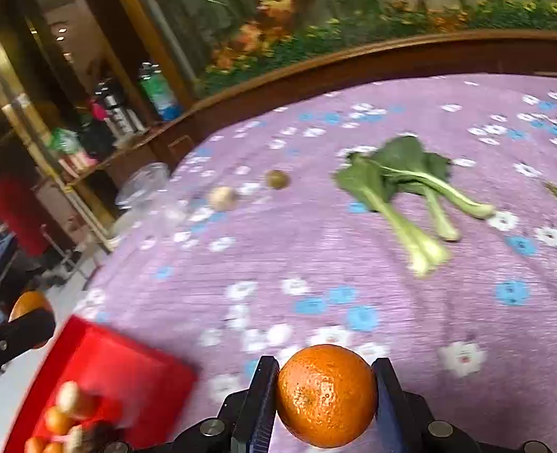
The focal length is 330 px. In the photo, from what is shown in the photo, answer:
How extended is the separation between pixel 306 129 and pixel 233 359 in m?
0.38

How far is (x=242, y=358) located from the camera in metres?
0.22

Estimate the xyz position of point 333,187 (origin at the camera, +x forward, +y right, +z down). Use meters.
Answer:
(0.342, 0.057, -0.042)

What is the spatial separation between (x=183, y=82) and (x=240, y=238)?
4.229 feet

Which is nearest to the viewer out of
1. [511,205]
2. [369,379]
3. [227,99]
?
[369,379]

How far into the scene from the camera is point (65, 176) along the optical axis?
1.77 metres

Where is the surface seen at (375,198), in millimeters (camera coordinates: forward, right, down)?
(275, 83, -26)

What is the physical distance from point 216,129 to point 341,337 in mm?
1388

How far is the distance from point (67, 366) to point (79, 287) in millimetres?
2560

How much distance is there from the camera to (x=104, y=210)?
2.00 metres

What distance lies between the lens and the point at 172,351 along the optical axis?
261 millimetres

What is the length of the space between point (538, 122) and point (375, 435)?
395 mm

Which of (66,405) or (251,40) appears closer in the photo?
(66,405)

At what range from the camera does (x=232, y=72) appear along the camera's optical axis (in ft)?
4.19

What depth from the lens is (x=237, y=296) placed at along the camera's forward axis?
0.28 m

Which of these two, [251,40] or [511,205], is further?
[251,40]

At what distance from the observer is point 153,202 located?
0.40m

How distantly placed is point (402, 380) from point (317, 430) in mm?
97

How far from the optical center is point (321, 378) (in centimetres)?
9.3

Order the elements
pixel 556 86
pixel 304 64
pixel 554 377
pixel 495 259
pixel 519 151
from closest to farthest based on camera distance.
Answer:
pixel 554 377
pixel 495 259
pixel 519 151
pixel 556 86
pixel 304 64

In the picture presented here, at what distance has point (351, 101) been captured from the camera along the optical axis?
1.683 ft

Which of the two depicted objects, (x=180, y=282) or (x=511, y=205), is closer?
(x=511, y=205)

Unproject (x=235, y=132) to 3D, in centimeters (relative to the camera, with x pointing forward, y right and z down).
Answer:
(62.8, -8.8, -18.7)
